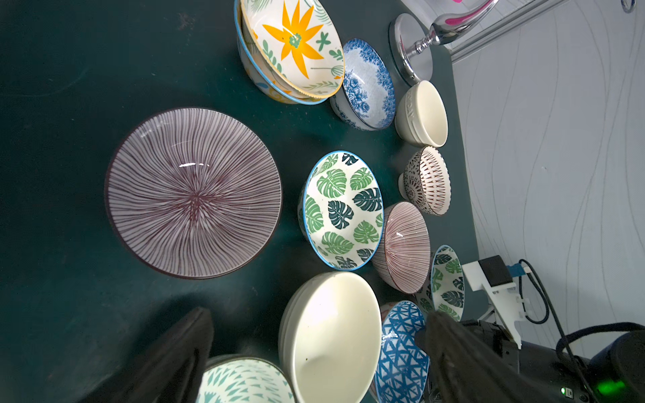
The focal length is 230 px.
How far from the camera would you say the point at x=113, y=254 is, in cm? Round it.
16 cm.

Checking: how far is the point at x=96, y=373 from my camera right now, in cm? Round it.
15 cm.

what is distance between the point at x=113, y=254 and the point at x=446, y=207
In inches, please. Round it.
17 in.

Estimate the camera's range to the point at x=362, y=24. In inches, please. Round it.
16 in.

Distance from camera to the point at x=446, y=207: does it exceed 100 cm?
No.

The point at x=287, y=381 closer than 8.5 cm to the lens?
No.

